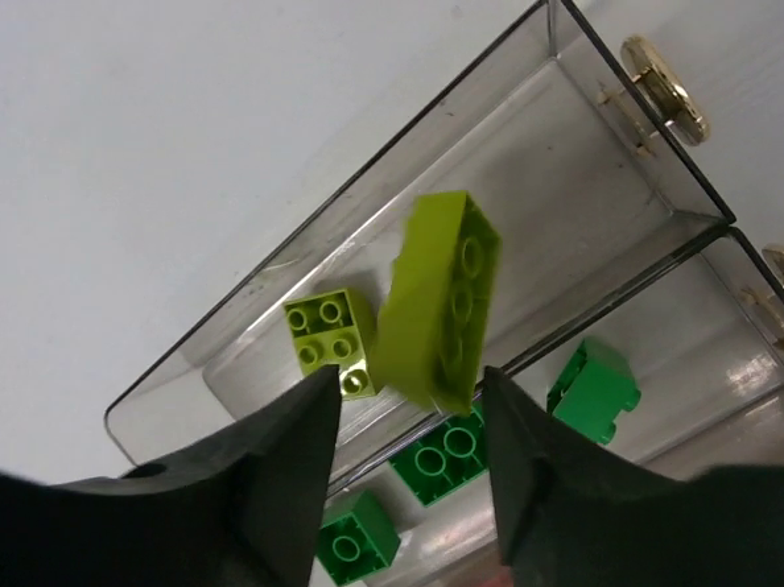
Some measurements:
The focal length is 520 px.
closer to the fingers: the green brick seen at (358, 537) or the green lego seen at (595, 388)
=> That's the green lego.
